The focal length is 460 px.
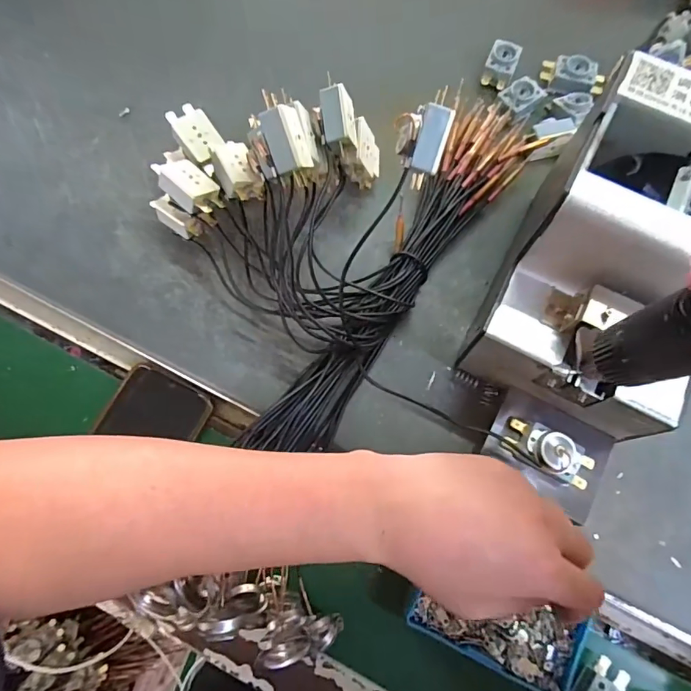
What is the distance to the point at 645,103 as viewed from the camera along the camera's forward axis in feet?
0.866

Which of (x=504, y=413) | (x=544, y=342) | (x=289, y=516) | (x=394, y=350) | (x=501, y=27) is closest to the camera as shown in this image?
(x=289, y=516)

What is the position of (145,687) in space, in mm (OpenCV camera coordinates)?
(-306, 523, 710)

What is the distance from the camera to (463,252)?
403 millimetres

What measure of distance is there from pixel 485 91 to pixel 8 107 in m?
0.453

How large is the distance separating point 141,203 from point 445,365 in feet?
0.977

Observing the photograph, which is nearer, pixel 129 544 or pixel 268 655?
pixel 129 544

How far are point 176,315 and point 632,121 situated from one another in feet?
1.120

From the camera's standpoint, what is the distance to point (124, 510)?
0.662 ft

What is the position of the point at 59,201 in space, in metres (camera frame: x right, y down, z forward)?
(-0.252, -0.127, 0.409)

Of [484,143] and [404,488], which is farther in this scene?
[484,143]

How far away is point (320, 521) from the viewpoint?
0.229 metres

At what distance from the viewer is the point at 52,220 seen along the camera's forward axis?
403 millimetres

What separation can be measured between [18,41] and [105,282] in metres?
0.285

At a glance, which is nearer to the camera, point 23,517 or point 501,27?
point 23,517

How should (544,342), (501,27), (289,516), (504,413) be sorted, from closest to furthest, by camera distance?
(289,516), (544,342), (504,413), (501,27)

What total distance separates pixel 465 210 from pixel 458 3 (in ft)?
0.913

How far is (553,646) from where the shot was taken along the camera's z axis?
320 millimetres

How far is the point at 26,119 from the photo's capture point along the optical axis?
0.433m

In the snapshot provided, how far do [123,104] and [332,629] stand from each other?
1.593 feet

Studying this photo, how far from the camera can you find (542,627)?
0.325 metres

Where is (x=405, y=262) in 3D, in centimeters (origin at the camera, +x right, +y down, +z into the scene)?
(4.7, -6.6, 36.7)

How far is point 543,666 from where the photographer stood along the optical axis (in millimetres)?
315
